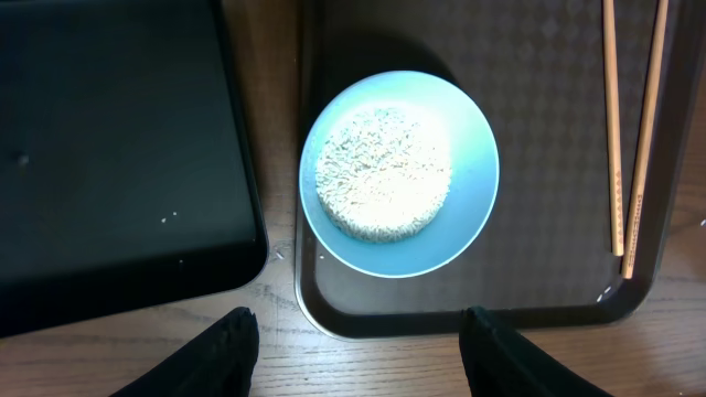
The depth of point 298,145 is 242mm.
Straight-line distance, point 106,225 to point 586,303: 375mm.
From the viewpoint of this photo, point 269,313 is 259mm away.
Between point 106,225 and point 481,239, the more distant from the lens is point 481,239.
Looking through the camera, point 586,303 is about 307mm away.
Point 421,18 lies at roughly 242mm from the camera.
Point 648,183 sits 294mm from the camera.
